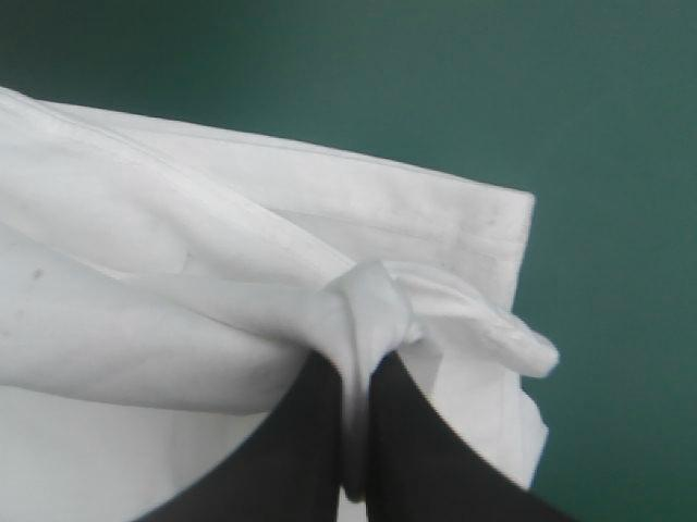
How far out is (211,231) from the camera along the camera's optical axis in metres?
0.17

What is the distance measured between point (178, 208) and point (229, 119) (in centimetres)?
3.6

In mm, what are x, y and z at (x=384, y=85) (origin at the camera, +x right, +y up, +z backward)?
(12, 50, -180)

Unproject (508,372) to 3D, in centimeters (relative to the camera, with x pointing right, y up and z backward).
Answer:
(5.4, -4.6, -18.0)

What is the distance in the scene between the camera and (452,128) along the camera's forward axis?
0.590 ft

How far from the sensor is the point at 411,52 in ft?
0.58

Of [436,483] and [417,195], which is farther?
[417,195]

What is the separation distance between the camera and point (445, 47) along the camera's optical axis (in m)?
0.18

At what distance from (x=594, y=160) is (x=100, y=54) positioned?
0.17 meters

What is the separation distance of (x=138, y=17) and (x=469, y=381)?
6.45 inches

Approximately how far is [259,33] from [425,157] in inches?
2.72

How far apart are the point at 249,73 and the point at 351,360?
0.12 metres

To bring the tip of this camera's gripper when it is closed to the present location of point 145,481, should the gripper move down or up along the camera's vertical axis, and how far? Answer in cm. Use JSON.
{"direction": "down", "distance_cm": 5.3}

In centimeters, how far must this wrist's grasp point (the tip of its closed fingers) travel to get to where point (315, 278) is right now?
5.4

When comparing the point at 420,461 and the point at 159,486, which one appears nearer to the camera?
the point at 420,461

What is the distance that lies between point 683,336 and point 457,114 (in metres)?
0.11

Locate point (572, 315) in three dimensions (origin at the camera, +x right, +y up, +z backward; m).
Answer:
(0.076, -0.027, -0.183)

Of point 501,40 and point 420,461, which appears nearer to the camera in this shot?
point 420,461

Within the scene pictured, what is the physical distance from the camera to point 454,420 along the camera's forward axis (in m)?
0.18

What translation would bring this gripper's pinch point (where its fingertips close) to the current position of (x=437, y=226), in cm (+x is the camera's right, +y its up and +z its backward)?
(2.9, 3.5, -5.9)

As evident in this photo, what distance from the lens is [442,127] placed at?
0.18 meters

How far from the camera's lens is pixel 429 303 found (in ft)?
0.56

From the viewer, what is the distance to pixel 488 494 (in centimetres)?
6.5

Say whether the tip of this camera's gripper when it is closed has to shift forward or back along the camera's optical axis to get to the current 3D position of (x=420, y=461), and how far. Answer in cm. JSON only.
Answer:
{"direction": "back", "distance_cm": 5.0}

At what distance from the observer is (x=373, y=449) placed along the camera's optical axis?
87mm
